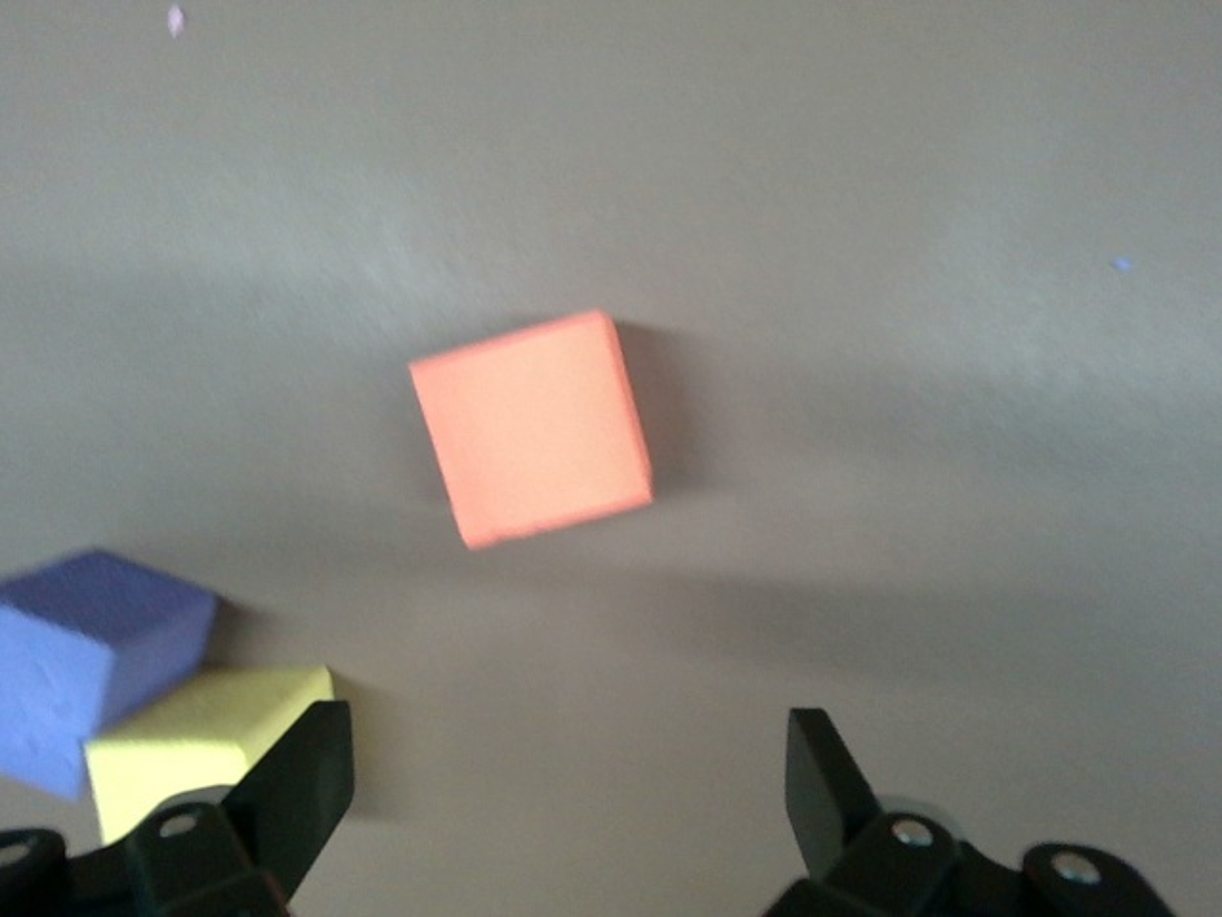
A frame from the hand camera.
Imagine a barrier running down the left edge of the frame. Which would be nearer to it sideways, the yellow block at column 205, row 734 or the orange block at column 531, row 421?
The yellow block

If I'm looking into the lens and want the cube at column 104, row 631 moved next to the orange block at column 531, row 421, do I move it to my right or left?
Left

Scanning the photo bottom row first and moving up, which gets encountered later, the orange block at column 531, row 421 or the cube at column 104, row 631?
The orange block

